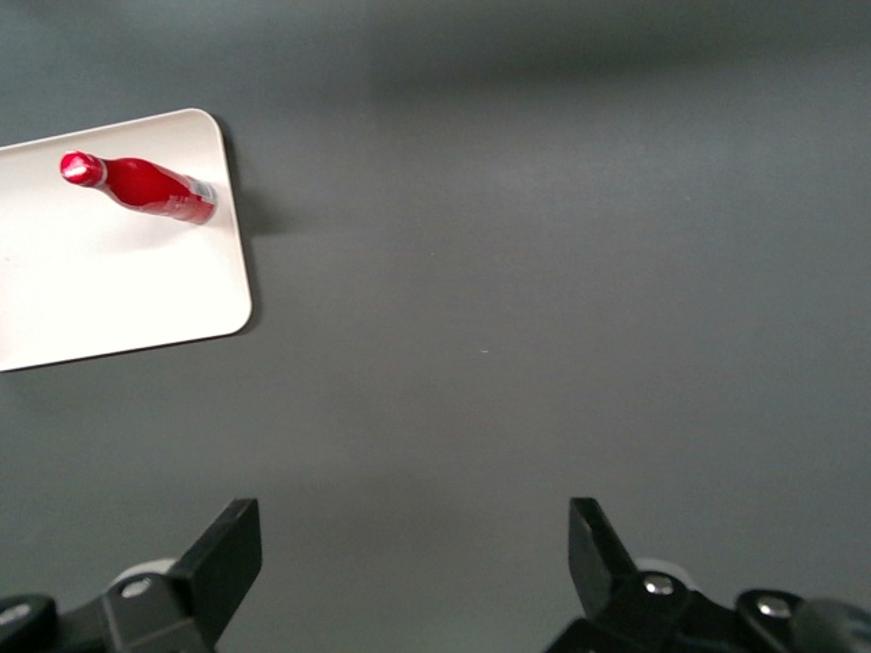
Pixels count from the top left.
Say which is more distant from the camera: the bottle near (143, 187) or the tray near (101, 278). The tray, it's more distant.
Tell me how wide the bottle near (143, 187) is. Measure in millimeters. Close to 49 millimeters.
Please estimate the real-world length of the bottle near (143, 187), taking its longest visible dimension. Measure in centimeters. close to 17 centimeters
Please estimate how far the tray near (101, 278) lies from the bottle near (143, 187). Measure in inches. It comes to 8 inches.
